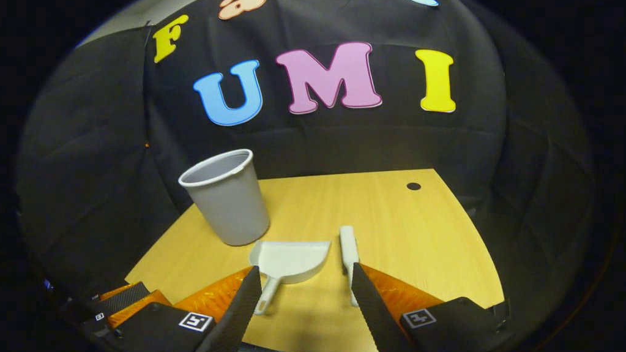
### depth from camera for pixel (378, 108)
55 cm

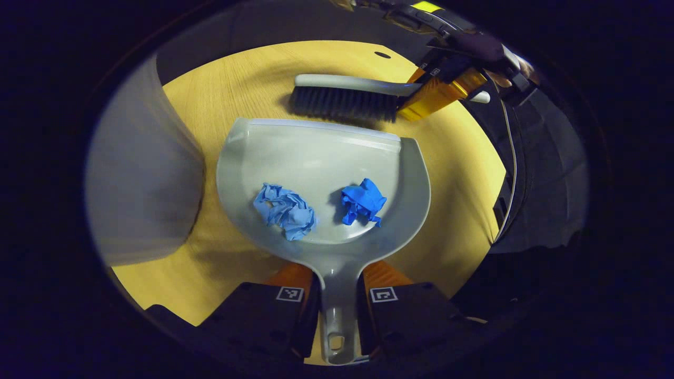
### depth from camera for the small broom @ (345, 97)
16 cm

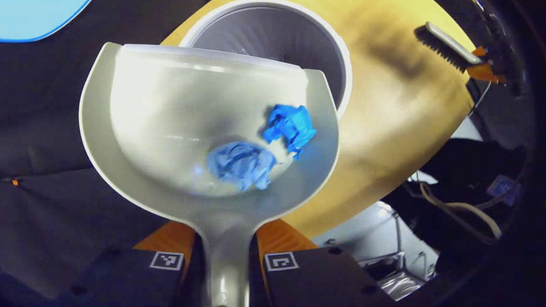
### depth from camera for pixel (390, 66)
35 cm

